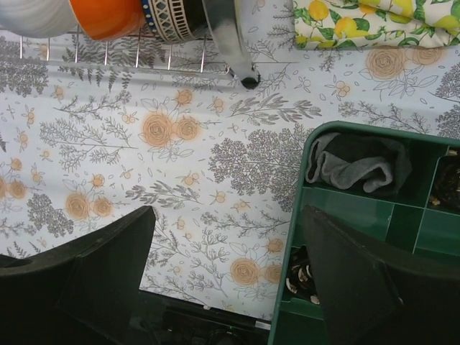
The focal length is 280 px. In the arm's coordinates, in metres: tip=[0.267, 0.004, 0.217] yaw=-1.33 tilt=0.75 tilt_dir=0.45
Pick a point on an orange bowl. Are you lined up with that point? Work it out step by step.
Orange bowl: at (104, 19)
Where the gripper would land if lowered vertically: (262, 168)
Gap right in the picture ≈ -0.129 m
Gap up in the picture ≈ 0.142 m
Picture right, in the arm's axes = (cos(yaw), sin(yaw)) = (cos(-1.33), sin(-1.33)) = (0.238, -0.971)
Picture up, in the arm's axes = (-sin(yaw), cos(yaw)) = (0.971, 0.238)
Move = gap right × picture right + gap up × picture up = -0.129 × (0.238, -0.971) + 0.142 × (0.971, 0.238) = (0.107, 0.159) m
New position = tip + move = (0.267, 0.004) + (0.107, 0.159) = (0.374, 0.163) m
Distance to move = √(0.107² + 0.159²) = 0.192 m
Lined up (within 0.02 m)? 0.192 ≥ 0.02, so no
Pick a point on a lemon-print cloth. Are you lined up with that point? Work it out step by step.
Lemon-print cloth: at (326, 23)
Where the gripper would land if lowered vertically: (262, 168)
Gap right in the picture ≈ 0.067 m
Gap up in the picture ≈ 0.155 m
Picture right, in the arm's axes = (cos(yaw), sin(yaw)) = (cos(-1.33), sin(-1.33)) = (0.238, -0.971)
Picture up, in the arm's axes = (-sin(yaw), cos(yaw)) = (0.971, 0.238)
Move = gap right × picture right + gap up × picture up = 0.067 × (0.238, -0.971) + 0.155 × (0.971, 0.238) = (0.166, -0.028) m
New position = tip + move = (0.267, 0.004) + (0.166, -0.028) = (0.433, -0.024) m
Distance to move = √(0.166² + (-0.028)²) = 0.168 m
Lined up (within 0.02 m)? 0.168 ≥ 0.02, so no
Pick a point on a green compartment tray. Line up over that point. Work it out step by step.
Green compartment tray: at (405, 221)
Where the gripper would land if lowered vertically: (262, 168)
Gap right in the picture ≈ 0.152 m
Gap up in the picture ≈ -0.047 m
Picture right, in the arm's axes = (cos(yaw), sin(yaw)) = (cos(-1.33), sin(-1.33)) = (0.238, -0.971)
Picture up, in the arm's axes = (-sin(yaw), cos(yaw)) = (0.971, 0.238)
Move = gap right × picture right + gap up × picture up = 0.152 × (0.238, -0.971) + (-0.047) × (0.971, 0.238) = (-0.009, -0.159) m
New position = tip + move = (0.267, 0.004) + (-0.009, -0.159) = (0.258, -0.155) m
Distance to move = √((-0.009)² + (-0.159)²) = 0.159 m
Lined up before the move (within 0.02 m)? 0.159 ≥ 0.02, so no
